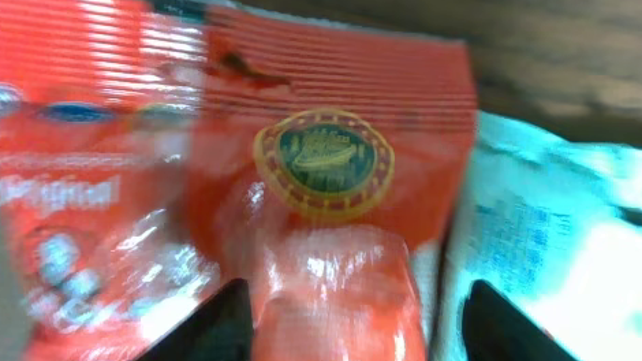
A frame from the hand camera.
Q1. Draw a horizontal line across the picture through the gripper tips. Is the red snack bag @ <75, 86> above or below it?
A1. Above

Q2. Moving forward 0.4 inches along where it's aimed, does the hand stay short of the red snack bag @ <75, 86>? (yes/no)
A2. Yes

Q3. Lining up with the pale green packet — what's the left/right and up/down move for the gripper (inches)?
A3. Right 2.7 inches, up 0.1 inches

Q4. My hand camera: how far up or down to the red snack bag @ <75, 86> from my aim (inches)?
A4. Up 1.6 inches

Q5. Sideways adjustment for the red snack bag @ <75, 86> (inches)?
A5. Left 2.3 inches

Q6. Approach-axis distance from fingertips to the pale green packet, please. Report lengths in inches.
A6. 0.6 inches

